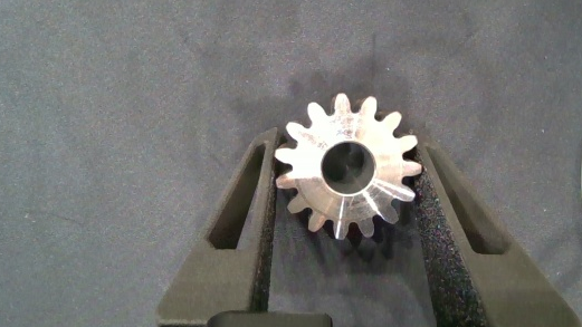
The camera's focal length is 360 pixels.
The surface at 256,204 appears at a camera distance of 0.088 metres.
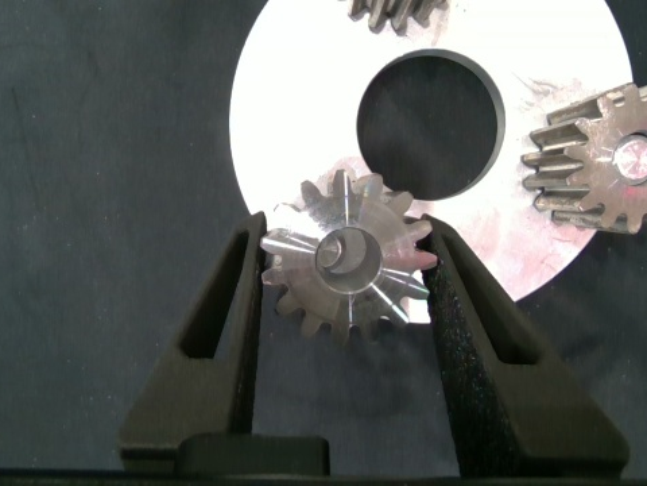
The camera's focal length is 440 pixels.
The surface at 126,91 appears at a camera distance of 0.153 metres.
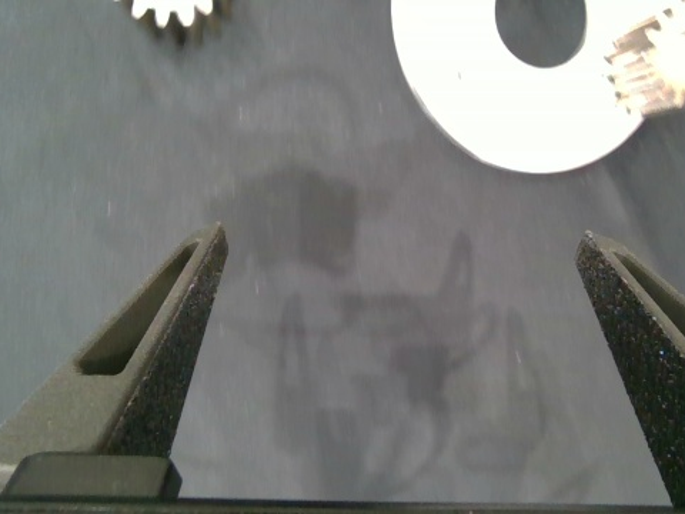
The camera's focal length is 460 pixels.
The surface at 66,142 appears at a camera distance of 0.183 metres.
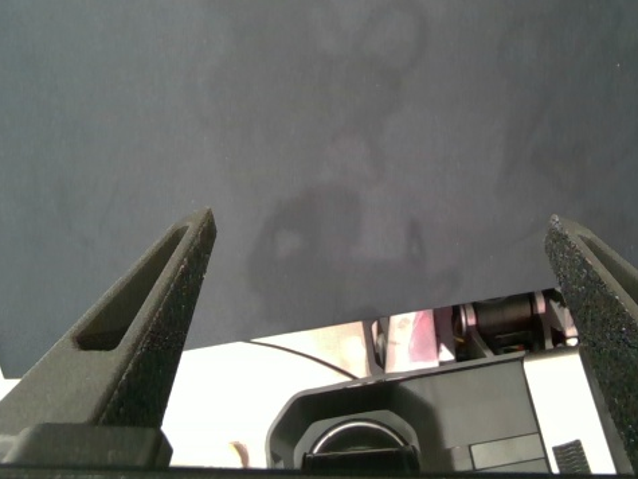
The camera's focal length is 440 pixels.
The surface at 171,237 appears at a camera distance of 0.109 metres.
